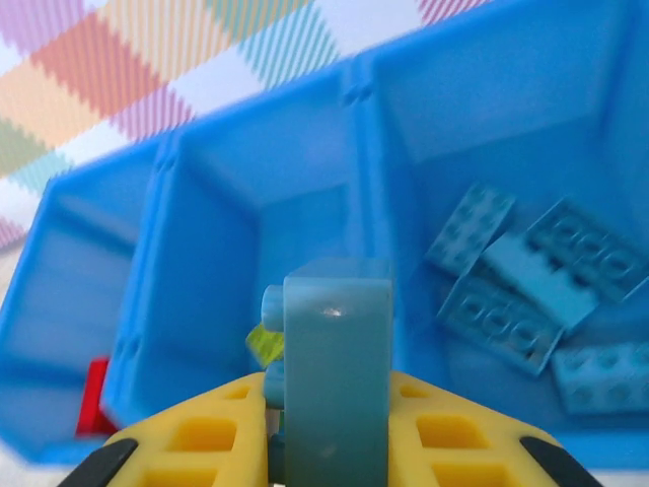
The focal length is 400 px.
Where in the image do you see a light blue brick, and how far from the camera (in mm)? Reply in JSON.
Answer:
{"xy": [337, 386], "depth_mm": 68}

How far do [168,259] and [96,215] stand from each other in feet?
0.580

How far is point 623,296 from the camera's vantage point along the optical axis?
215 millimetres

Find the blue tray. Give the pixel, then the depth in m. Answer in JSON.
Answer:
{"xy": [456, 91], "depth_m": 0.266}

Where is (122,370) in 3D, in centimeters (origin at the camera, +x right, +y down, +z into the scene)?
(-11.4, 7.3, 22.8)

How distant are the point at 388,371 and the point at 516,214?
25.0cm

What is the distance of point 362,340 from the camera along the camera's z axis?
6.6cm

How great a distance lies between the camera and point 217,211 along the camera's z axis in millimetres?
325

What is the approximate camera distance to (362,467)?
0.224 ft

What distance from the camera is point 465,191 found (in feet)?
0.991

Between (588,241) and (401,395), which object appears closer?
(401,395)

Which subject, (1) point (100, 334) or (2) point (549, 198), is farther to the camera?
(1) point (100, 334)

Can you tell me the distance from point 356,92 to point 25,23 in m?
0.322

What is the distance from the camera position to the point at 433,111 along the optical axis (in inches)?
11.05

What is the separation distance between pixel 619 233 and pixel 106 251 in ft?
1.387

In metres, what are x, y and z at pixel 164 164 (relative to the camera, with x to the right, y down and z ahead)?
(-0.115, -0.060, 0.296)

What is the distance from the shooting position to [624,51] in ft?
0.722

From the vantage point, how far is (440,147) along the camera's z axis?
315 millimetres

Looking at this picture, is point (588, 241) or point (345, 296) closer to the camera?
point (345, 296)
